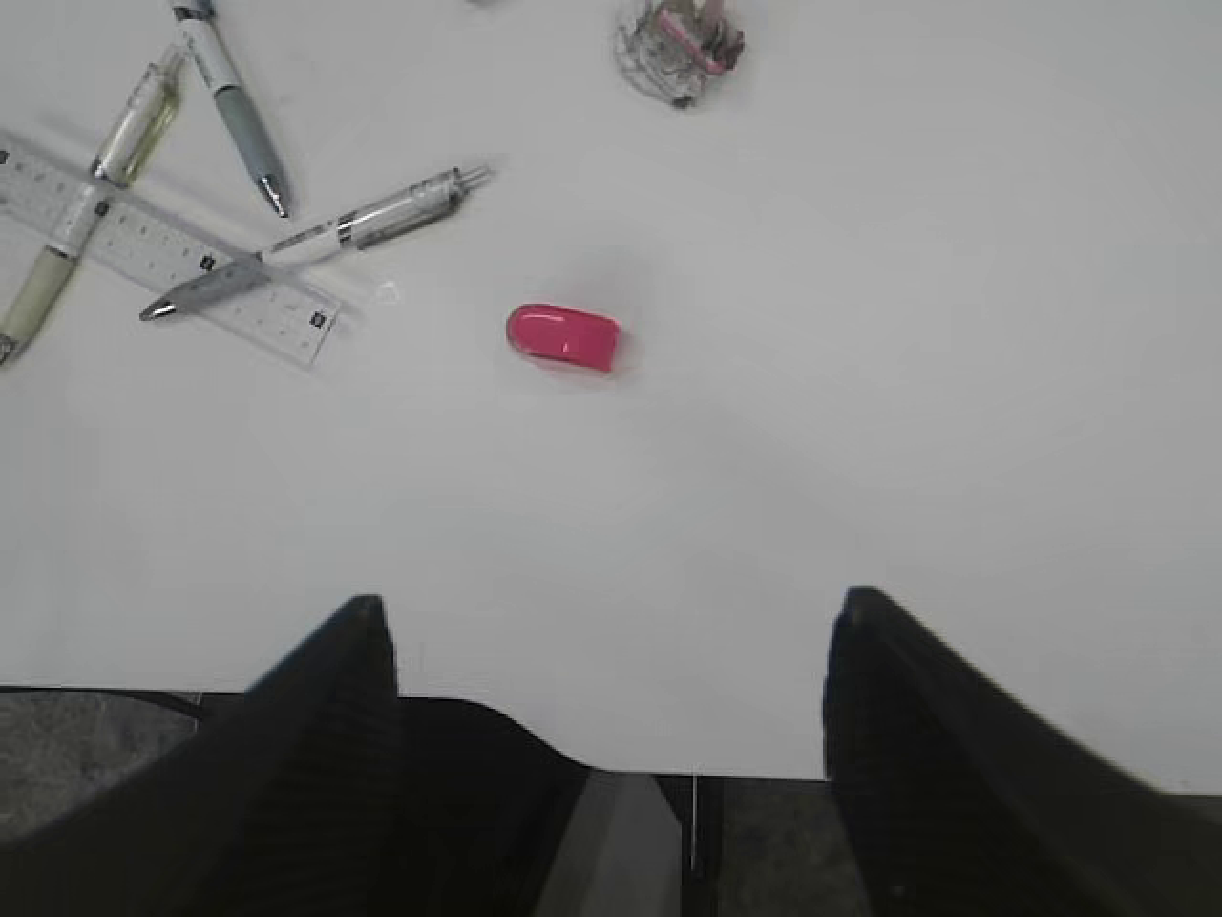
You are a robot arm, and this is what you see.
How long is the pink sharpener, measured along its longest visible side?
a: 164 millimetres
b: 42 millimetres
c: 83 millimetres

b

Not the length, the width: how wide is the pink sharpener?
a: 76 millimetres
b: 38 millimetres
c: 19 millimetres

c

Estimate how far from the lens the pink sharpener is.
a: 214 millimetres
b: 735 millimetres
c: 323 millimetres
d: 487 millimetres

c

